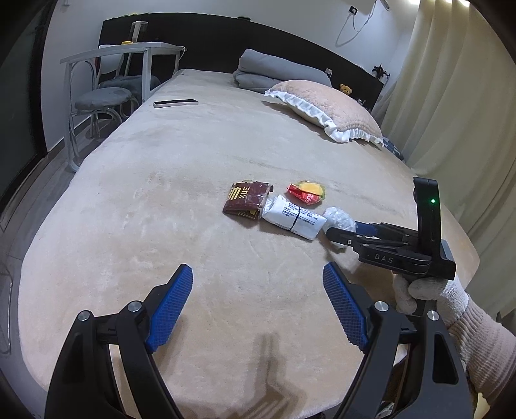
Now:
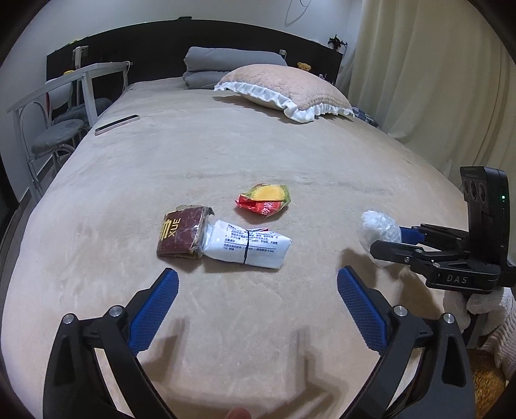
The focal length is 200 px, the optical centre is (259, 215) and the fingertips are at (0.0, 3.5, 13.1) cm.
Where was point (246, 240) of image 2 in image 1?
[298, 212]
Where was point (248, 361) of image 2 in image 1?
[286, 296]
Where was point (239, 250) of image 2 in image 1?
[291, 217]
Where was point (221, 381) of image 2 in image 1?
[263, 309]
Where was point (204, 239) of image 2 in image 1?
[264, 206]
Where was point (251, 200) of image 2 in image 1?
[299, 190]
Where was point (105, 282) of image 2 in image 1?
[176, 221]
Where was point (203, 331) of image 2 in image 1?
[256, 269]
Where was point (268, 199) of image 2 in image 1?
[311, 192]
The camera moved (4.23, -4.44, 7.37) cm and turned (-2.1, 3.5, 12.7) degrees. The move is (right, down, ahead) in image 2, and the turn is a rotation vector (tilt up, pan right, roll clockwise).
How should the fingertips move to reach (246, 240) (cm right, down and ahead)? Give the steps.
Match in image 1: (298, 212)
Lens distortion: small
Without the rotation = (298, 212) rotated by (2.1, -3.5, -12.7) degrees = (283, 198)
Parallax in y = 198 − 240 = -42 px
Pixels from centre = 198 − 215 = -17 px
Depth = (focal length × move down − pixels from centre × move ahead) / parallax = (200 × (-4.44) − (-17) × 7.37) / (-42) = (-888 − (-125.29)) / (-42) = -762.71 / (-42) = 18.2 cm
Right of the camera = (x − centre x) × depth / focal length = (246 − 259) × 18.2 / 200 = -1.2 cm
Down from the camera = (y − centre y) × depth / focal length = (240 − 215) × 18.2 / 200 = 2.3 cm
From the fingertips = (right, down, depth) − fingertips = (-1.2, 2.3, 18.2) − (0.0, 3.5, 13.1) = (-1.2, -1.2, 5.1) cm
Would closing now pinch that exact spot? no
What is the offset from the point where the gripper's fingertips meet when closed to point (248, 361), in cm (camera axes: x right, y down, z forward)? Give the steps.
Match in image 1: (286, 296)
Lens distortion: too large to triangulate
Depth by eye ≈ 12.8 cm
Right of the camera ≈ -0.9 cm
Down from the camera ≈ 11.6 cm
From the fingertips = (right, down, depth) − fingertips = (-0.9, 11.6, 12.8) − (0.0, 3.5, 13.1) = (-0.9, 8.1, -0.3) cm
Would closing now pinch that exact spot? no
